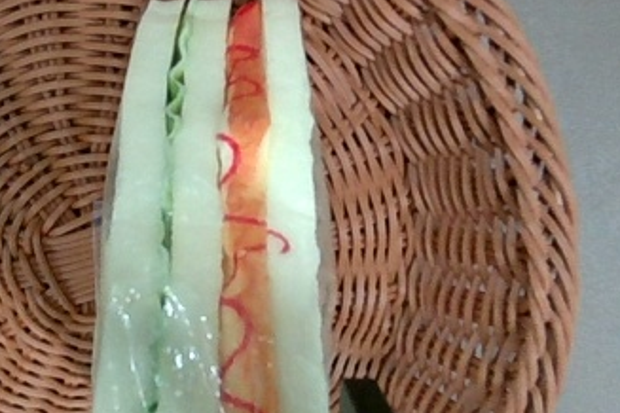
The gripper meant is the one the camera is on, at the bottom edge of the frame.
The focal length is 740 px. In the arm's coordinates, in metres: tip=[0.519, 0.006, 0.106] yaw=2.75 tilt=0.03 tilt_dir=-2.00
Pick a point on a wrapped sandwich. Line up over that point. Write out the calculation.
Wrapped sandwich: pixel (215, 287)
Where the gripper would land: (172, 396)
Offset right in the picture: about 0.011 m
Offset up in the picture: about 0.024 m
Picture right, in the arm's axes = (cos(yaw), sin(yaw)) = (cos(2.75), sin(2.75)) = (-0.924, 0.382)
Picture up, in the arm's axes = (-sin(yaw), cos(yaw)) = (-0.382, -0.924)
Move = offset right * picture right + offset up * picture up = 0.011 * (-0.924, 0.382) + 0.024 * (-0.382, -0.924) = (-0.019, -0.018) m
New position = tip + move = (0.519, 0.006) + (-0.019, -0.018) = (0.500, -0.012) m
Distance to move = sqrt((-0.019)^2 + (-0.018)^2) = 0.026 m
Already lined up (within 0.02 m)? 0.026 >= 0.02, so no
